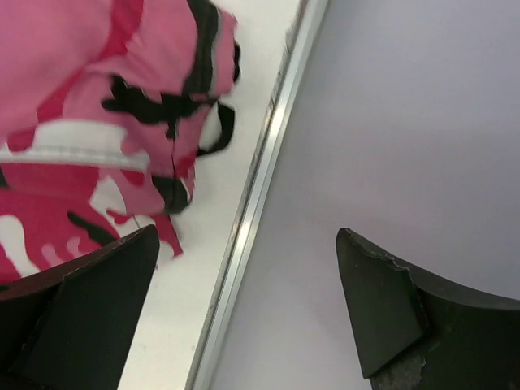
**Question:** If the image were flipped top to bottom before planning, on which side, right or left, would the pink fabric at (66, 48) appear?
**Answer:** left

**Question:** Were the pink fabric at (66, 48) exchanged with an item placed at the very middle of the picture, in which direction, left or right, would the item be carried?
**Answer:** left

